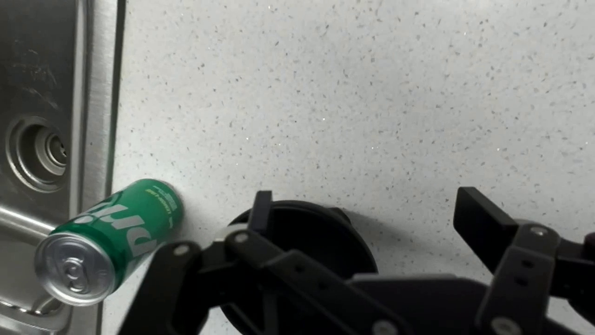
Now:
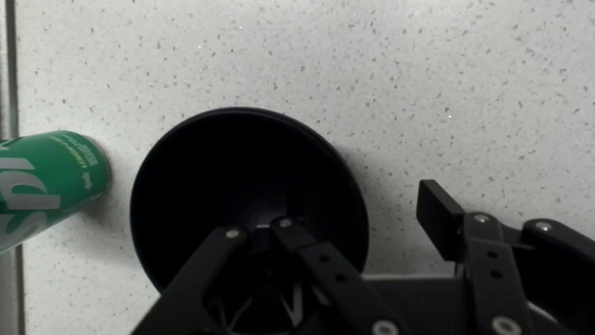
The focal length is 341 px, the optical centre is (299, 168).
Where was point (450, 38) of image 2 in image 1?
[454, 151]
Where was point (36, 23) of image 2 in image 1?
[137, 95]
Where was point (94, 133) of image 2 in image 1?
[172, 181]
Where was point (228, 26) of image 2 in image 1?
[286, 118]
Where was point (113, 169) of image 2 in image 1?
[184, 209]
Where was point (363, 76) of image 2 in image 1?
[385, 168]
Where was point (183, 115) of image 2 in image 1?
[244, 177]
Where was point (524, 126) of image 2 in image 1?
hidden
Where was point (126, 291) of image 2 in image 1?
hidden
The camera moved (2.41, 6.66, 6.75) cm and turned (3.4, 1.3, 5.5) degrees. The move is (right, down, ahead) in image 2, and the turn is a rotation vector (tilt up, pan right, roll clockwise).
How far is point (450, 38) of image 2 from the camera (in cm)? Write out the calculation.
Match in image 1: (454, 151)
Lens distortion: small
Corrected for the turn = (454, 151) rotated by (-3.4, -1.3, -5.5) degrees = (443, 157)
Disparity in y = 157 - 38 = 119 px
Pixels from centre = 157 - 168 = -11 px
Depth = (focal length × move down - pixels from centre × move ahead) / disparity = (341 × 6.66 - (-11) × 6.75) / 119 = (2271.06 - (-74.25)) / 119 = 2345.31 / 119 = 19.7 cm
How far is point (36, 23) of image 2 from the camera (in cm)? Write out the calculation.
Match in image 1: (137, 95)
Lens distortion: small
Corrected for the turn = (137, 95) rotated by (-3.4, -1.3, -5.5) degrees = (124, 131)
Disparity in y = 131 - 23 = 108 px
Pixels from centre = 131 - 168 = -37 px
Depth = (focal length × move down - pixels from centre × move ahead) / disparity = (341 × 6.66 - (-37) × 6.75) / 108 = (2271.06 - (-249.75)) / 108 = 2520.81 / 108 = 23.3 cm
